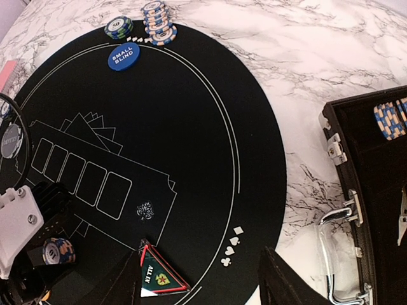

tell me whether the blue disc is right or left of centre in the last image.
left

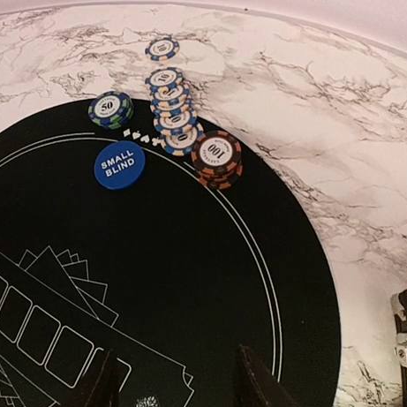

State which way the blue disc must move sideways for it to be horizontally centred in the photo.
right

